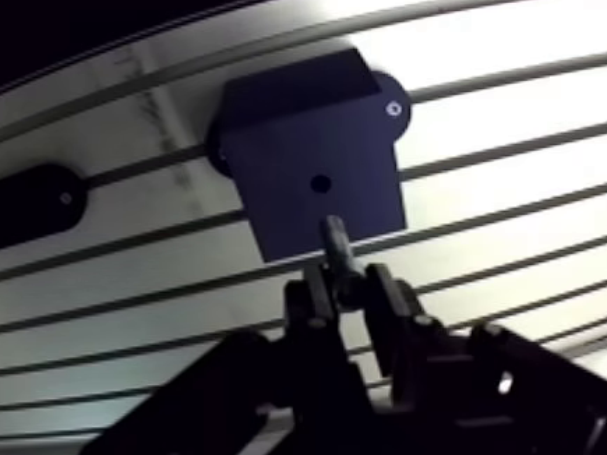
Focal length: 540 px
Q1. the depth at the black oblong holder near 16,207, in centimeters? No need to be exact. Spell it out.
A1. thirty centimetres

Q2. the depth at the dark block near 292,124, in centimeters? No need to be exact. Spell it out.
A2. twenty-three centimetres

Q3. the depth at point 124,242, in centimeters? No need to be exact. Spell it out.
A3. thirty-five centimetres

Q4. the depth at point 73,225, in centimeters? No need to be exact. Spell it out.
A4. thirty-two centimetres

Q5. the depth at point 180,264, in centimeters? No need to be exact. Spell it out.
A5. thirty-five centimetres

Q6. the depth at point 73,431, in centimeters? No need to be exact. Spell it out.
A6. forty-seven centimetres

